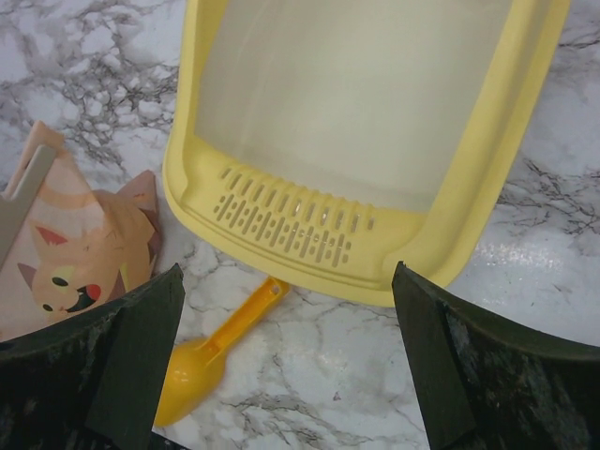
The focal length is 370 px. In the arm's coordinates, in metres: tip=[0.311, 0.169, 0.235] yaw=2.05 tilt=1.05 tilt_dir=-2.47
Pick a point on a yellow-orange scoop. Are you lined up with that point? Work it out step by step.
Yellow-orange scoop: at (197, 365)
Spot straight below the gripper: (349, 278)
Gap right in the image: about -0.168 m
Gap up in the image: about -0.083 m
Image right, in the arm's axes = (cos(yaw), sin(yaw)) = (cos(2.05), sin(2.05)) = (-0.461, 0.887)
Image up, in the arm's axes = (-sin(yaw), cos(yaw)) = (-0.887, -0.461)
Move = gap right * image right + gap up * image up = -0.168 * (-0.461, 0.887) + (-0.083) * (-0.887, -0.461) = (0.151, -0.111) m
Target = tip + move = (0.311, 0.169) + (0.151, -0.111) = (0.462, 0.058) m
Length of the move = sqrt(0.151^2 + (-0.111)^2) = 0.187 m
Lined up (within 0.02 m)? 0.187 >= 0.02, so no
